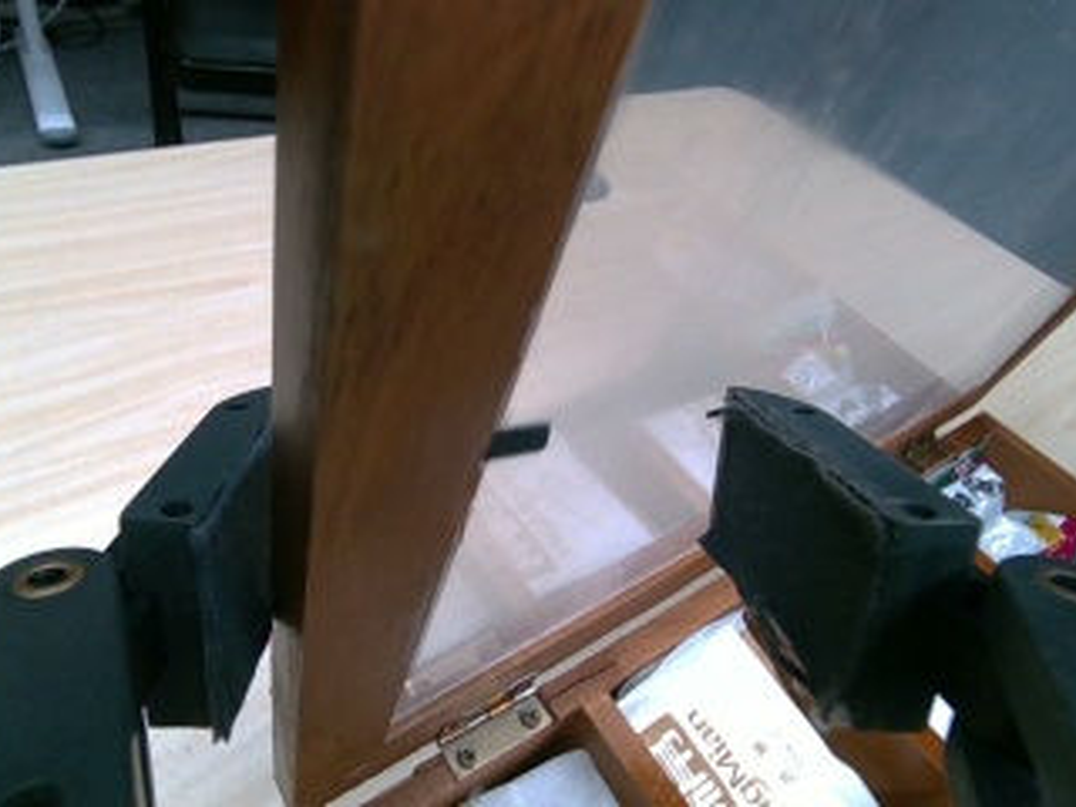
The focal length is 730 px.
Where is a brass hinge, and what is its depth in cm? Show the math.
Location: (506, 721)
Endpoints: (447, 758), (538, 700)
Size in the image = sqrt((538 - 447)^2 + (758 - 700)^2) = 108 px
Physical size: about 2.2 cm
Depth = focal length * physical size / size in the image = 730 * 2.2 / 108 = 14.9 cm
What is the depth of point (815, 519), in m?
0.075
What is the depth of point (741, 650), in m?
0.184
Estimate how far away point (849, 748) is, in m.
0.170
